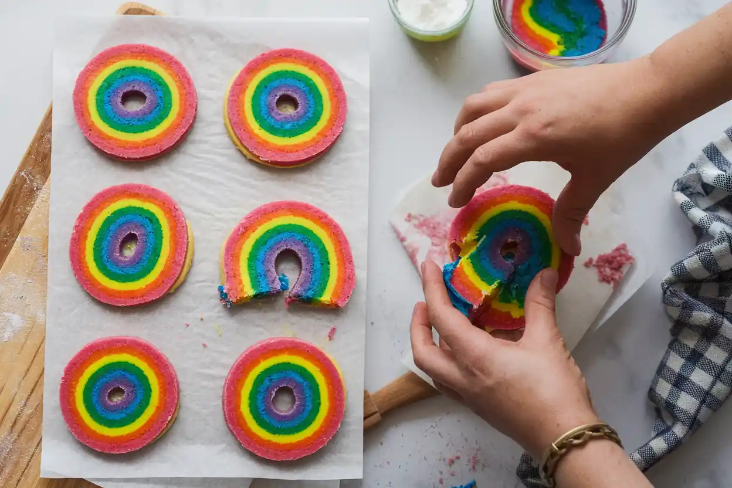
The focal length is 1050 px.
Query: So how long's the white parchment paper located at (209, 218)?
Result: 0.302 m.
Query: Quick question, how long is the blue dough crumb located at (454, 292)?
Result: 0.035 m.
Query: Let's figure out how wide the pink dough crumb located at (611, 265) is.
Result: 0.025 m.
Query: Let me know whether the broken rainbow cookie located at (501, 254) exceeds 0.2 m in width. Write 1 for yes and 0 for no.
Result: 0
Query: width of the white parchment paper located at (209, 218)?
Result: 0.207 m.
